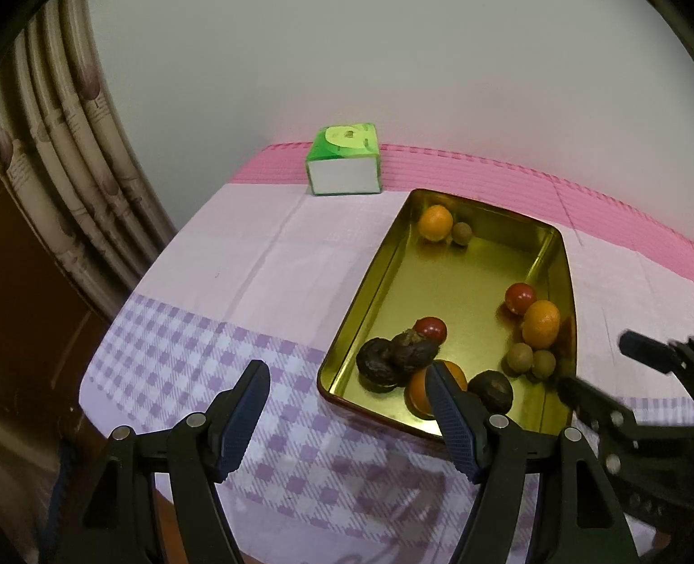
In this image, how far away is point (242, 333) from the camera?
0.801 feet

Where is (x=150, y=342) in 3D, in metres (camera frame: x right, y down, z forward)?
(-0.218, 0.065, 0.245)

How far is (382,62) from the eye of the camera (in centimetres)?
35.2

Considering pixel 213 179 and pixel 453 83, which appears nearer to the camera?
pixel 453 83

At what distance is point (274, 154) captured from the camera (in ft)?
1.631

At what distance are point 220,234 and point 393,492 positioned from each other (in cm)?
35.2

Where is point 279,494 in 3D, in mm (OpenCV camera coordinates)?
(-49, 154, 154)

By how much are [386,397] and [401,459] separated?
0.050 metres

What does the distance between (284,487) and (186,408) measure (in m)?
0.113

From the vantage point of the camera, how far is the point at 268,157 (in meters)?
0.491

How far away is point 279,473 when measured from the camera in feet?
0.540

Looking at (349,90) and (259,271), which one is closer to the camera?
(259,271)

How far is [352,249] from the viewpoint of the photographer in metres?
0.302

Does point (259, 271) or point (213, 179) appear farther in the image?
point (213, 179)

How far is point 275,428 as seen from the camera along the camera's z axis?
18.7cm

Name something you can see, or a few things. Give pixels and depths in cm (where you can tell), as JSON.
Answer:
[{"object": "patterned curtain", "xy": [74, 166]}, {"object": "gold metal tray", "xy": [367, 293], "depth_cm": 22.6}]

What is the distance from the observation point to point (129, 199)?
0.693 m

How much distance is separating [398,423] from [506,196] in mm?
361
